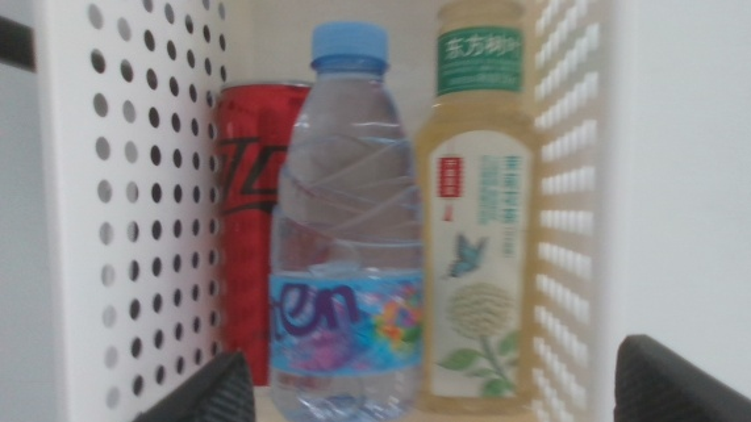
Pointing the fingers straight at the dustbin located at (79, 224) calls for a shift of 119 millimeters left and 3 millimeters up.
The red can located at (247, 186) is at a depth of 275 millimeters.
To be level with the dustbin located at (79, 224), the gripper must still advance 91 millimeters.
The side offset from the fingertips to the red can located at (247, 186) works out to 83 millimeters left.
